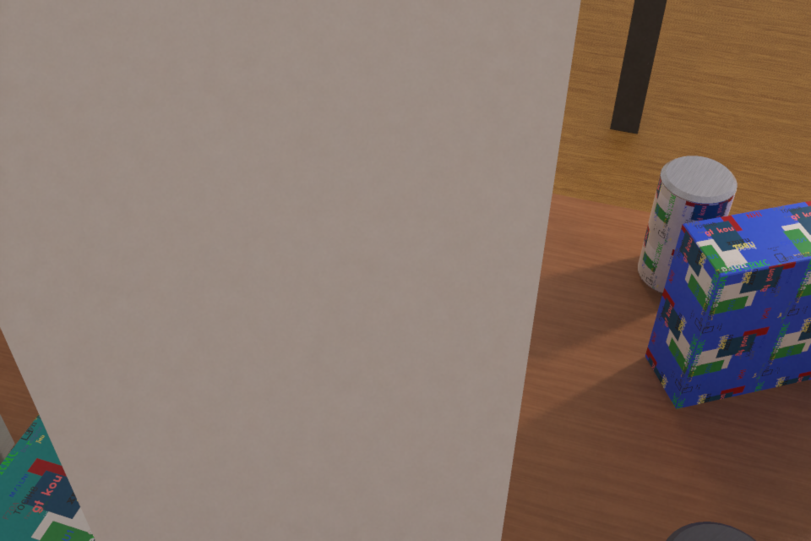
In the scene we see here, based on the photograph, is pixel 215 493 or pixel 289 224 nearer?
pixel 289 224

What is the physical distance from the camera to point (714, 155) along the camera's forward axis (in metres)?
2.55

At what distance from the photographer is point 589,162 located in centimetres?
252.4

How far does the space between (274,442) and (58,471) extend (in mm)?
338

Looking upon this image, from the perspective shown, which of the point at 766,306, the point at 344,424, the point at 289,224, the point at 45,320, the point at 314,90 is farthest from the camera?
the point at 766,306

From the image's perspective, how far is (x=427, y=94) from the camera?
270mm

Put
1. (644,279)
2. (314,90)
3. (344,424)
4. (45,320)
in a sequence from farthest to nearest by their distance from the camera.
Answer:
(644,279)
(344,424)
(45,320)
(314,90)

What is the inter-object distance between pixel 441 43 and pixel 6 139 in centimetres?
13.6

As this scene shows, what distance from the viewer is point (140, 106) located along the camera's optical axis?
274 millimetres

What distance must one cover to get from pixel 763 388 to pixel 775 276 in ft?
0.48

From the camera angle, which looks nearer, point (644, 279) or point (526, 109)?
point (526, 109)

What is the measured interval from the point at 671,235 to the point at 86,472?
0.58 metres

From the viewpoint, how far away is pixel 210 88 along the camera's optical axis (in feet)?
0.88

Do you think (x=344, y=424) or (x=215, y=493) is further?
(x=215, y=493)

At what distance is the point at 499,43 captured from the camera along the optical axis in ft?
0.85

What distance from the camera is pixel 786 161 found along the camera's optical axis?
2.53 m

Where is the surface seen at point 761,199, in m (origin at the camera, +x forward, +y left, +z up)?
(2.415, -0.932, 0.187)

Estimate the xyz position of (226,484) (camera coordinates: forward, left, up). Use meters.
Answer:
(0.414, 0.080, -0.096)

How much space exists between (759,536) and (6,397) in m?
0.62

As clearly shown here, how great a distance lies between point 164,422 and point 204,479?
0.04m

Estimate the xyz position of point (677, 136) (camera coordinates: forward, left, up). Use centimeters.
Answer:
(261.2, -76.9, 37.9)

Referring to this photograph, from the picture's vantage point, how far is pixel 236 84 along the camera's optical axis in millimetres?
268

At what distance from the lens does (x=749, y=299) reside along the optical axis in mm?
699
